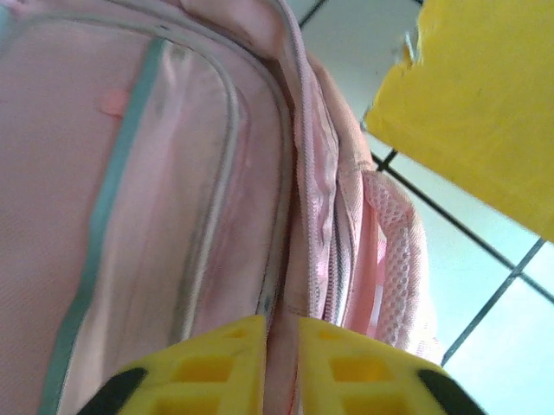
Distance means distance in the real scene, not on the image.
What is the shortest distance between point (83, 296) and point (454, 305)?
0.201 m

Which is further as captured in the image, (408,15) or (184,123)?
(408,15)

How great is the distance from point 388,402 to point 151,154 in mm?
143

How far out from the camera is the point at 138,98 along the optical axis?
0.166m

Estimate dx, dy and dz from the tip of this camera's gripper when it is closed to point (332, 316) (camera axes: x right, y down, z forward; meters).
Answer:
(0.022, 0.010, 0.048)

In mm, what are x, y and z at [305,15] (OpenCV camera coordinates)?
(20, -129, 226)

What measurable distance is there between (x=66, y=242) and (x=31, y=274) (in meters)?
0.021

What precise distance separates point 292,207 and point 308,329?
0.276ft

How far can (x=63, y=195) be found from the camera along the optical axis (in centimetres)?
16.2

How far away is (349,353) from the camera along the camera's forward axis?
7.2cm

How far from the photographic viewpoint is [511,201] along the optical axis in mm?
104

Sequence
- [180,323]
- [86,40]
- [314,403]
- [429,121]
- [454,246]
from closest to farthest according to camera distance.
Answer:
[314,403] < [429,121] < [180,323] < [86,40] < [454,246]

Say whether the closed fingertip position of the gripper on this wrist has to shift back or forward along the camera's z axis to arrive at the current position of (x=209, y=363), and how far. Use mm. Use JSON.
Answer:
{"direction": "back", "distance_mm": 22}

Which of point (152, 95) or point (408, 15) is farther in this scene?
point (408, 15)

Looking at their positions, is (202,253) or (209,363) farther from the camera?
(202,253)

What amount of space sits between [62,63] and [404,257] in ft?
0.631

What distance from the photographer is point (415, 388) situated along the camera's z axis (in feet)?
0.194

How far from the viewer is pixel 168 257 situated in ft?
0.518

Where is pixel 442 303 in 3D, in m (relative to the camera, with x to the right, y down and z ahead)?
(0.100, 0.056, 0.203)

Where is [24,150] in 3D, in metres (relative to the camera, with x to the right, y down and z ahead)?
(-0.123, -0.029, 0.166)

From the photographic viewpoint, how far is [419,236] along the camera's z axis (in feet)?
0.487

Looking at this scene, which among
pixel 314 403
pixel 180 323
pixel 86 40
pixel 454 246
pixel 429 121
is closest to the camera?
pixel 314 403

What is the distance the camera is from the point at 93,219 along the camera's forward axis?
159 mm

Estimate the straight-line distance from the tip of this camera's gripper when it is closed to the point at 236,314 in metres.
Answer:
0.065

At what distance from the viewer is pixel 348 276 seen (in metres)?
0.146

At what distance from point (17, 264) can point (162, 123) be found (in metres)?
0.094

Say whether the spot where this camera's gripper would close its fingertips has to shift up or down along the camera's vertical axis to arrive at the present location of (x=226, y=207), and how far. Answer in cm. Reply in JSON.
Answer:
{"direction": "up", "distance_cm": 3.5}
